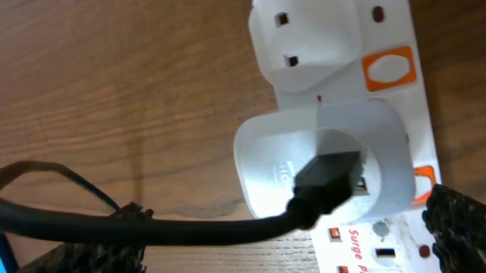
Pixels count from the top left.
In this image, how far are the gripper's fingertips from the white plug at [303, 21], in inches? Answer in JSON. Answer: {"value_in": 3.2}
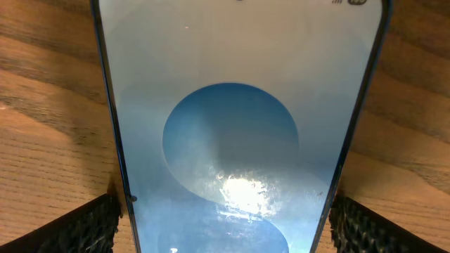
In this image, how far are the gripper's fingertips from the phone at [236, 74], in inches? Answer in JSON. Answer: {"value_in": 2.2}
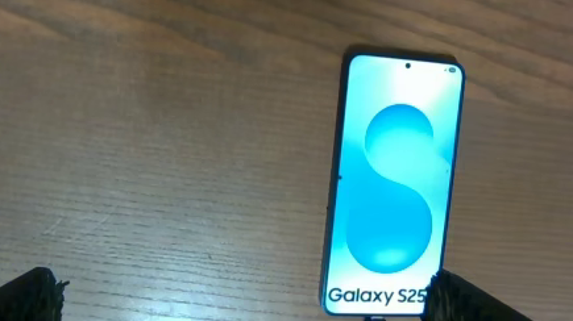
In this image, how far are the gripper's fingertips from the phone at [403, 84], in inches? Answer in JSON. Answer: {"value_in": 7.6}
